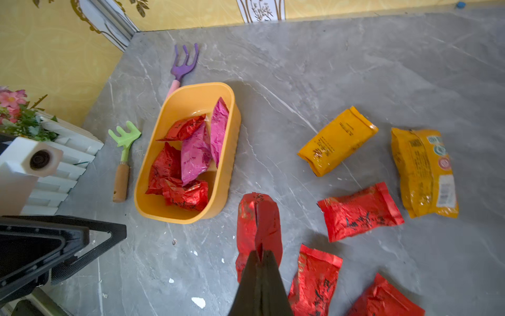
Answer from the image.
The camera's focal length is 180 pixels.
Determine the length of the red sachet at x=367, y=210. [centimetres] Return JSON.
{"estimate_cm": 9.2}
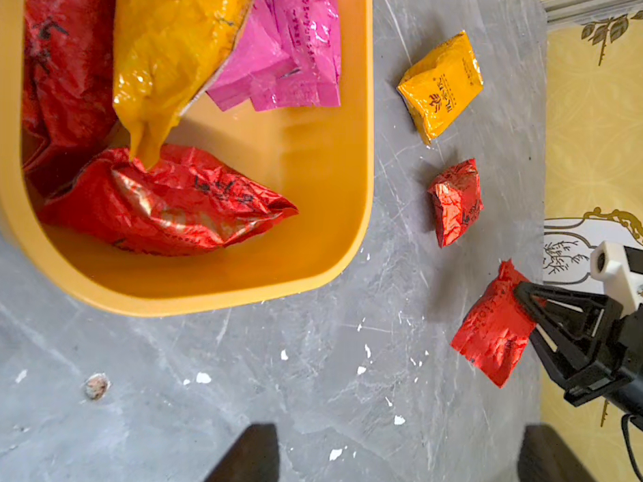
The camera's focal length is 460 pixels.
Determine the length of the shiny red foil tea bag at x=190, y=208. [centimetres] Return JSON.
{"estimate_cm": 9.0}
